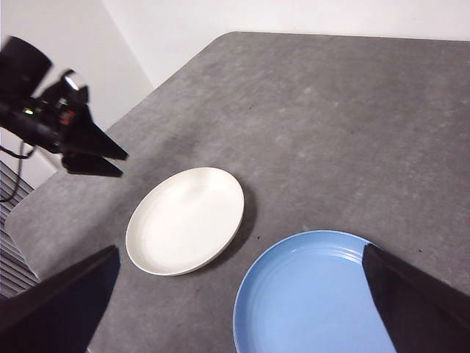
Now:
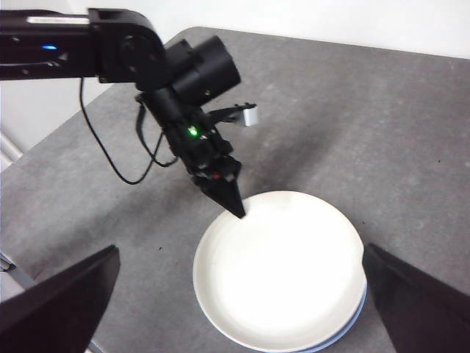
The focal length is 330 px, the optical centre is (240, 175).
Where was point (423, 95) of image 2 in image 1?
out of view
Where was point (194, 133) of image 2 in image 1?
moved
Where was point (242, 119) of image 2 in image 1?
moved
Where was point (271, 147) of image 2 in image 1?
[307, 158]
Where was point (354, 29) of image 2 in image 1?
[405, 20]
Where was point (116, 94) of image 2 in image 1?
[150, 105]
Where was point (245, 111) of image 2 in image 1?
moved
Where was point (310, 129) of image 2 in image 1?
[353, 136]
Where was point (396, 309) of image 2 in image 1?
on the gripper
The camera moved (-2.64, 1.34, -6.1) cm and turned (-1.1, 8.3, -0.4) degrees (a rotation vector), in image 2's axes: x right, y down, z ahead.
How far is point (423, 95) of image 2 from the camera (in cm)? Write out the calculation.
Same point in image 1: out of view, so can't triangulate
Estimated depth ≈ 61.2 cm
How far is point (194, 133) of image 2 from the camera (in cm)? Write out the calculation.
Same point in image 1: it moved, so can't triangulate
Estimated depth ≈ 36.6 cm
